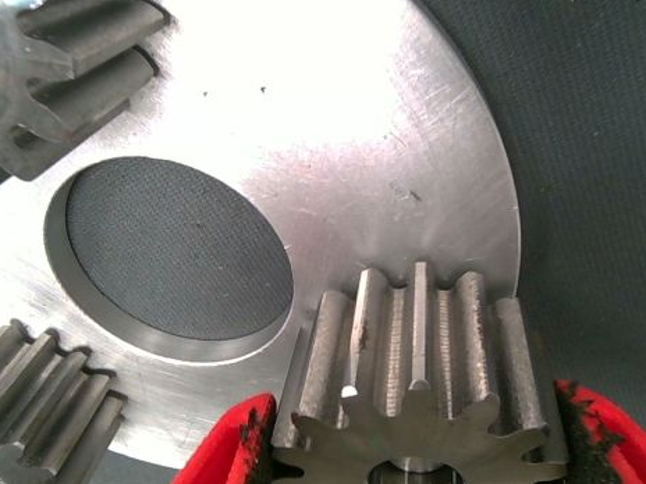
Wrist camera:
Prompt: What's the straight distance from the point at <618, 465> over to the point at <135, 181> (cm)?
Response: 9.6

Prompt: How far is the point at <188, 423> to the point at <323, 242> (cm)?
Response: 6.8

Prompt: Determine the distance from the point at <57, 143> to the point at <57, 330>. Give it in cm.
Response: 6.7

Prompt: Which one is more in the foreground, the point at <57, 143> or the point at <57, 330>?
Response: point at <57, 143>

Prompt: What's the camera's distance to the point at <323, 242> (cm)?
Response: 10.0

Prompt: How far from the camera would you say the point at <618, 465> is (cm)?
Response: 6.7

Prompt: Is the point at <188, 423> out past 6 centimetres from the camera? Write 1 for yes and 0 for no.
Response: 1

Prompt: the point at <135, 181> further than 20 centimetres from cam
Write 1 for yes and 0 for no.
Response: 0

